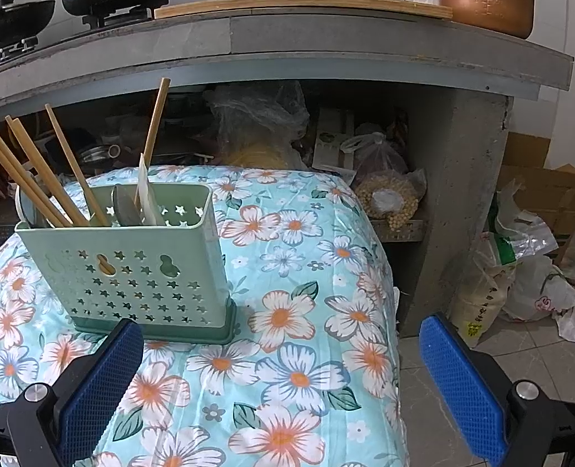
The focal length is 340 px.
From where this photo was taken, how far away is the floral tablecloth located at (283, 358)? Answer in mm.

Roughly 286 millimeters.

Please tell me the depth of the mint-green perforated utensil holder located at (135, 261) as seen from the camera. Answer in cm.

I'd estimate 25.1 centimeters.

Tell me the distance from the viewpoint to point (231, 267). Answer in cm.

Point (231, 267) sits about 38.1 centimeters away.

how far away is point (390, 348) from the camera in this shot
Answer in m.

Point (390, 348) sits about 0.321 meters away.

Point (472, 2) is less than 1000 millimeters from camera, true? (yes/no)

Yes.

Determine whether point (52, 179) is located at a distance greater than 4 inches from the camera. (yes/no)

Yes.

